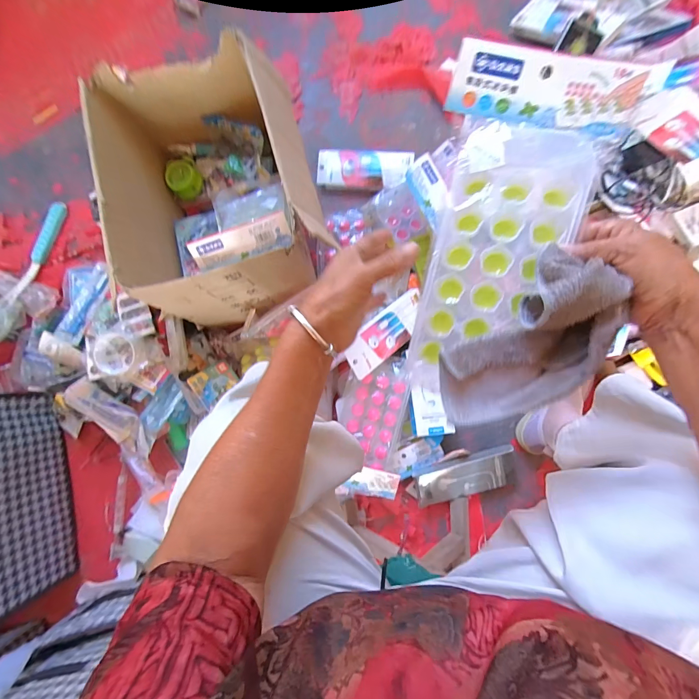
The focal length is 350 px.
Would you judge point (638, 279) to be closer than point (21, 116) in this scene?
Yes

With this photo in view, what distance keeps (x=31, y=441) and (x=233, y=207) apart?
2.097ft

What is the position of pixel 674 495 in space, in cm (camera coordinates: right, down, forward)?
(27.5, 12.4, 29.3)

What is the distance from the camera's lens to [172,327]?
678 millimetres

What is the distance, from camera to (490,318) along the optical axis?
1.079 ft

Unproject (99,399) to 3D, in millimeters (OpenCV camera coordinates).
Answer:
(-494, 99, 684)

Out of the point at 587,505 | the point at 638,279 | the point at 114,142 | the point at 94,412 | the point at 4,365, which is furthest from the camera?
the point at 4,365

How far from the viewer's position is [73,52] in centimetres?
88.1

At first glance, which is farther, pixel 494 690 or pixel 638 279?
pixel 638 279

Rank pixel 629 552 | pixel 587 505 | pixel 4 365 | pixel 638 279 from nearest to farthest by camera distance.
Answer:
1. pixel 638 279
2. pixel 629 552
3. pixel 587 505
4. pixel 4 365

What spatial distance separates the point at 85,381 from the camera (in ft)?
2.308

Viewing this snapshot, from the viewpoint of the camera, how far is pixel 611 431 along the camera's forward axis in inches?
17.01

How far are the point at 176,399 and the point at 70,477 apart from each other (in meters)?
0.319

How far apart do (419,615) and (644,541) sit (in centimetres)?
21.4

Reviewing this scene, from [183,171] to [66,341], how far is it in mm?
429

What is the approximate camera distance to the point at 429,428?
26.71 inches

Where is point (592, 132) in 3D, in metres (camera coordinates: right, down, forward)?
(0.208, -0.185, 0.296)

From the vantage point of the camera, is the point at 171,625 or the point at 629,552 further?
the point at 629,552

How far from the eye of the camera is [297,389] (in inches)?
10.85

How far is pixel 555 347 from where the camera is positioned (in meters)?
0.301

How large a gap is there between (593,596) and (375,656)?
0.227 meters

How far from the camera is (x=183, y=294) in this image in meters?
0.563

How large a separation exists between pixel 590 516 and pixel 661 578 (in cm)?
5.9
